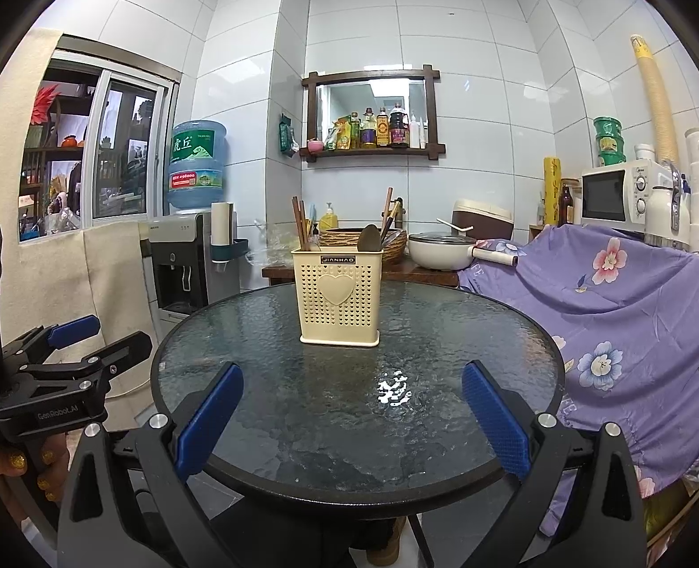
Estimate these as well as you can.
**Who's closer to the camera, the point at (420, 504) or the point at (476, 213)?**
the point at (420, 504)

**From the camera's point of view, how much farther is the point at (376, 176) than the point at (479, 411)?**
1296 mm

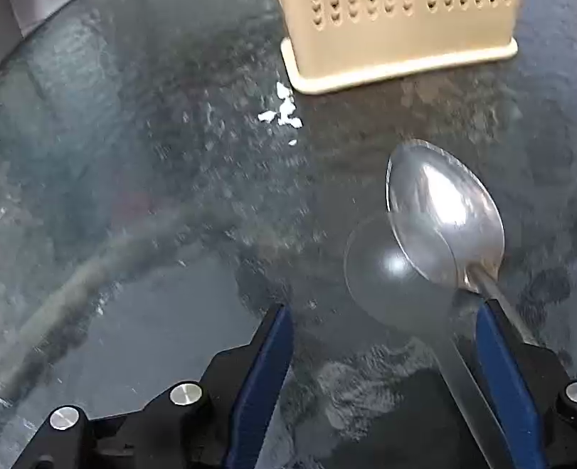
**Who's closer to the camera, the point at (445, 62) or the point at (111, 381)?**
the point at (111, 381)

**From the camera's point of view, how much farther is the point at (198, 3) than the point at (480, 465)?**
224 mm

